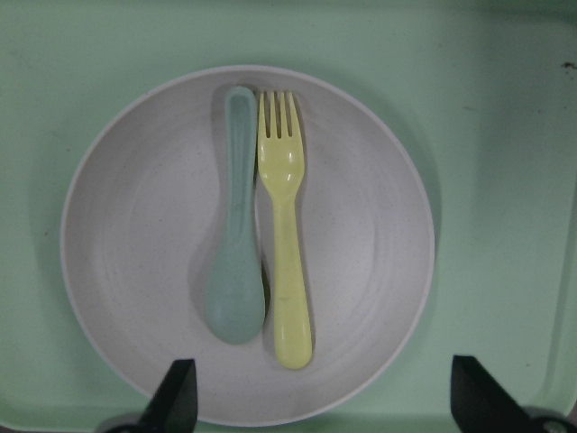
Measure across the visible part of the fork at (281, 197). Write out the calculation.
Physical size ~ 15.5 cm
Opposite edges: (278, 101), (289, 368)
Size in pixels = sqrt((289 - 278)**2 + (368 - 101)**2) = 267 px
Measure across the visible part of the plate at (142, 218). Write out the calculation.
Physical size ~ 19.7 cm
Opposite edges: (79, 166), (417, 321)
Size in pixels = sqrt((417 - 79)**2 + (321 - 166)**2) = 372 px
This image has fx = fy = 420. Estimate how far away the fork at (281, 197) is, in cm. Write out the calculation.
Distance from the camera = focal length * physical size / size in pixels = 420 * 15.5 / 267 = 24.4 cm
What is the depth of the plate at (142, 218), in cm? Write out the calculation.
Distance from the camera = focal length * physical size / size in pixels = 420 * 19.7 / 372 = 22.2 cm
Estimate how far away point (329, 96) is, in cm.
21.7
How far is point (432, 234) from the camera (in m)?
0.231
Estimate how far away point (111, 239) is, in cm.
23.7
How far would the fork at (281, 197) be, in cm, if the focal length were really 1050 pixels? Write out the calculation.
Distance from the camera = focal length * physical size / size in pixels = 1050 * 15.5 / 267 = 61.0 cm
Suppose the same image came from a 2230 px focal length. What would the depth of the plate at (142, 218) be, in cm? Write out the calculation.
Distance from the camera = focal length * physical size / size in pixels = 2230 * 19.7 / 372 = 118.1 cm
